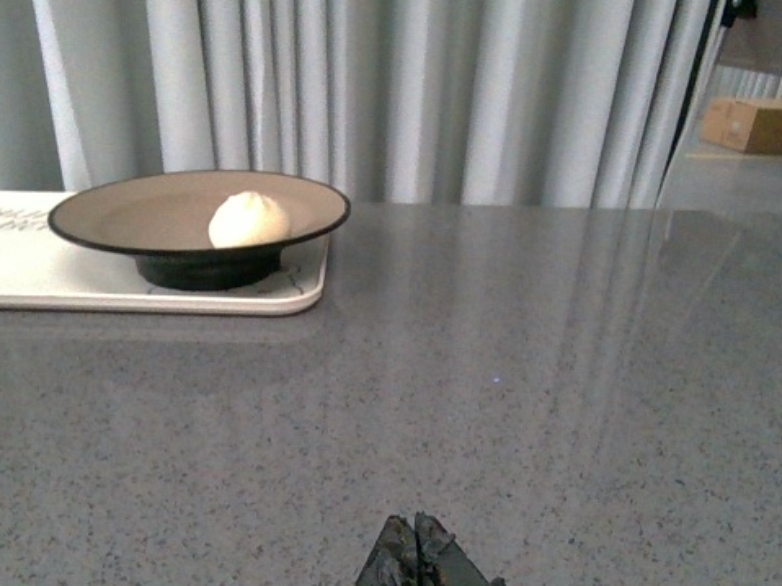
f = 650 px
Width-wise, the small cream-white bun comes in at 3.8 centimetres.
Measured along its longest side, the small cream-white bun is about 5.4 centimetres.
